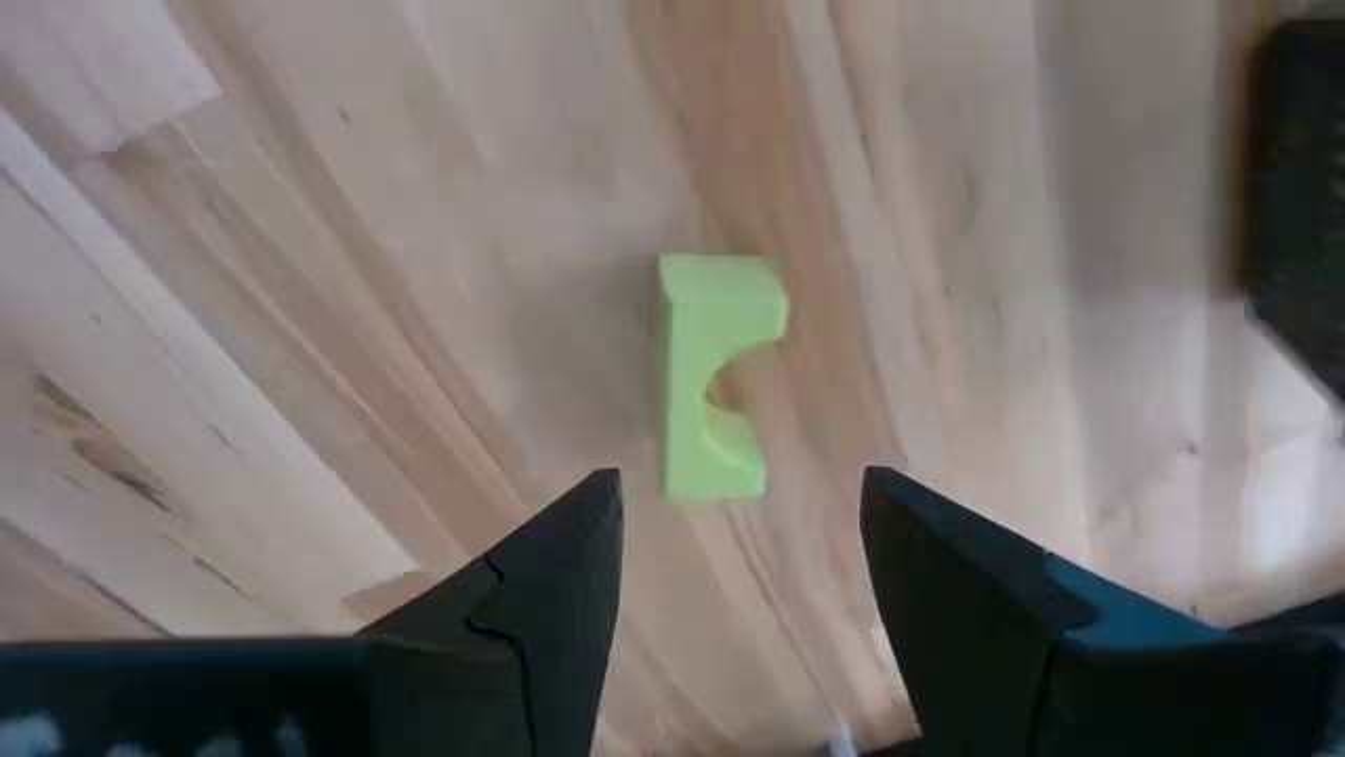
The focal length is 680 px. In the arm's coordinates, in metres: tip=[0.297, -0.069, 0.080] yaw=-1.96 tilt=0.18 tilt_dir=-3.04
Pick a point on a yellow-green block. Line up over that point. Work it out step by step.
Yellow-green block: pixel (726, 303)
Going straight down, the gripper lands at: (709, 335)
Error right in the image ~ 0.003 m
Error up in the image ~ 0.008 m
Image right, in the arm's axes = (cos(yaw), sin(yaw)) = (cos(-1.96), sin(-1.96)) = (-0.379, -0.925)
Image up, in the arm's axes = (-sin(yaw), cos(yaw)) = (0.925, -0.379)
Move = error right * image right + error up * image up = 0.003 * (-0.379, -0.925) + 0.008 * (0.925, -0.379) = (0.006, -0.006) m
Goal = tip + move = (0.297, -0.069) + (0.006, -0.006) = (0.303, -0.075) m
Distance to move = sqrt(0.006**2 + (-0.006)**2) = 0.008 m
Lined up already (within 0.02 m)? 0.008 < 0.02, so yes
